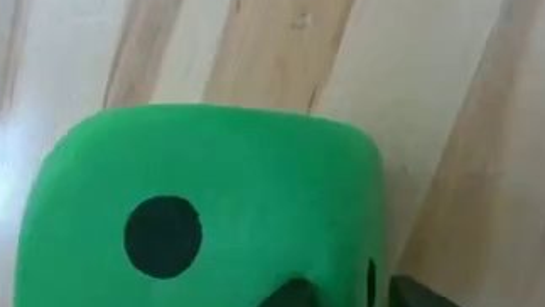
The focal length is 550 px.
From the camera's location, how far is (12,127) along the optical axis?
249 millimetres

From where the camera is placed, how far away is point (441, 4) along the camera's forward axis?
16.9 cm

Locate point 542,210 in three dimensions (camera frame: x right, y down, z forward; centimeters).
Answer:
(8.1, 1.7, 15.8)

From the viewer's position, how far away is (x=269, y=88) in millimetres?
195

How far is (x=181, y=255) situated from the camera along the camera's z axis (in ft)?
0.38

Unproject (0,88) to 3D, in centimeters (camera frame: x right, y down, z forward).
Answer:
(-12.0, -2.8, 25.1)

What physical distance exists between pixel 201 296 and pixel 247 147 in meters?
0.03

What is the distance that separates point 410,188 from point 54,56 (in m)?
0.16

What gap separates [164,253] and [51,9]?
15.9 centimetres

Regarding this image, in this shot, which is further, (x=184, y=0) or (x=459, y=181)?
(x=184, y=0)

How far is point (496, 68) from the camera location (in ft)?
0.53

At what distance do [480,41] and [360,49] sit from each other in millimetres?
37

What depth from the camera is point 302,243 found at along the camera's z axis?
109 millimetres

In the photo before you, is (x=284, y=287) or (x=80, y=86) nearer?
(x=284, y=287)

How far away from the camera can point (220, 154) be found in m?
0.12

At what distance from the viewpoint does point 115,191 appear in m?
0.12

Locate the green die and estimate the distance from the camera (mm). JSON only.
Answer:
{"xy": [199, 289], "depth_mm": 113}

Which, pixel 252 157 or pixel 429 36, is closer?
pixel 252 157
